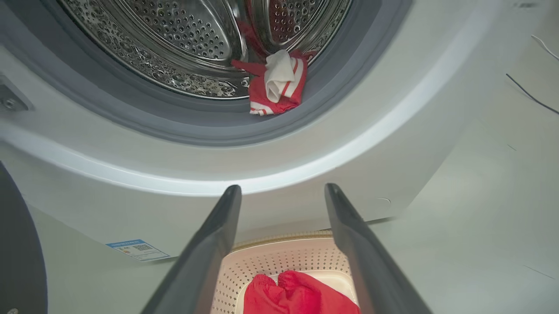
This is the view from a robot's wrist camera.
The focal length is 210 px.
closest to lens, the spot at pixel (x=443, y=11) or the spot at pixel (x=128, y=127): the spot at pixel (x=443, y=11)
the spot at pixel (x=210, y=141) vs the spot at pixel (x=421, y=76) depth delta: 2in
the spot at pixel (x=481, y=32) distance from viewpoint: 7in
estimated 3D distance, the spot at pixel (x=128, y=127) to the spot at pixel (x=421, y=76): 12in
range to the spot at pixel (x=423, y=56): 8in
